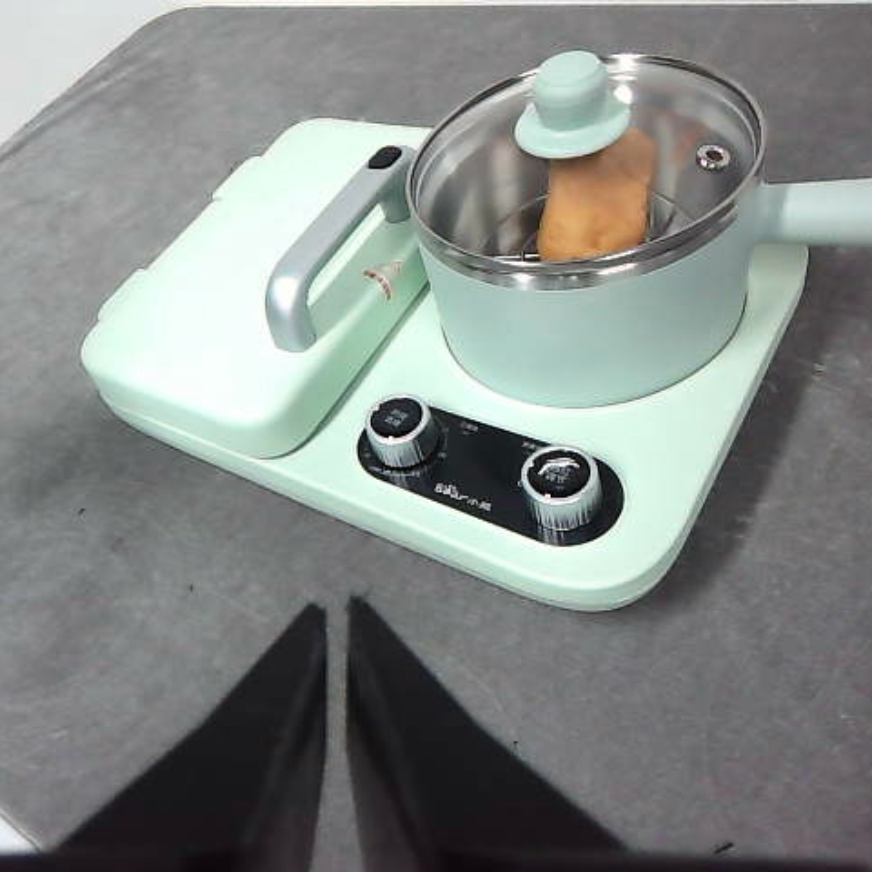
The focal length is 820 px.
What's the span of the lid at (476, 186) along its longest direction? Around 15.3 cm.
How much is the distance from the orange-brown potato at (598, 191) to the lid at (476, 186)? Around 6.6 cm.
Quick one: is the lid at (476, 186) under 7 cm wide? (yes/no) No.
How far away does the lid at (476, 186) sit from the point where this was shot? Around 41.4 cm.
